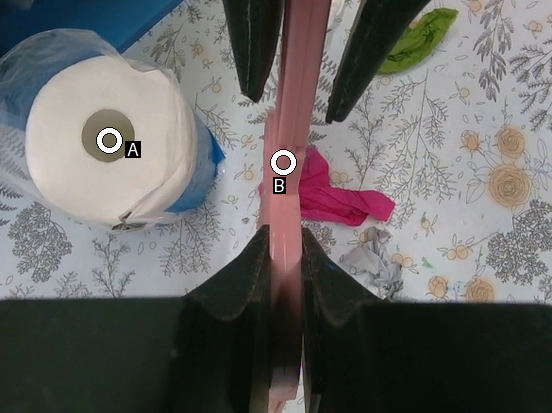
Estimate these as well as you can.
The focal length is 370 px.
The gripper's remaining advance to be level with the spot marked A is 9.6 cm.
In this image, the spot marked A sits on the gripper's left.
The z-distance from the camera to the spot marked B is 10.8 cm.
